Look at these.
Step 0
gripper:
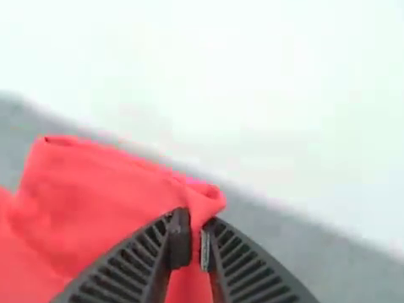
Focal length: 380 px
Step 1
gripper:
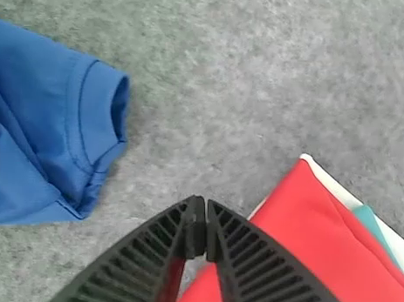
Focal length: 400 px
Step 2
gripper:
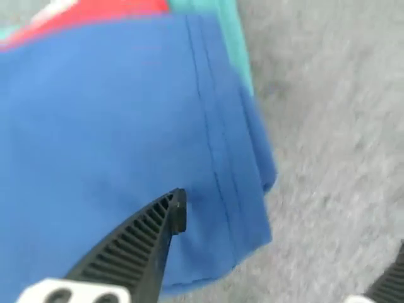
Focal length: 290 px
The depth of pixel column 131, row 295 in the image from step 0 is 9.2 centimeters.
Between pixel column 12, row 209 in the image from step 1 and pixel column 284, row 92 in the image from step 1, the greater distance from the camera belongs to pixel column 284, row 92 in the image from step 1.
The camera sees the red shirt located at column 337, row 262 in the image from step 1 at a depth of 23.2 centimeters.
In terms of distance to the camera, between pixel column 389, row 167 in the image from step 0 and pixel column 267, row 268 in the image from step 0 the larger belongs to pixel column 389, row 167 in the image from step 0.
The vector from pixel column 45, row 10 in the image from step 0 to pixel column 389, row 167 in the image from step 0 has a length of 45.2 centimeters.
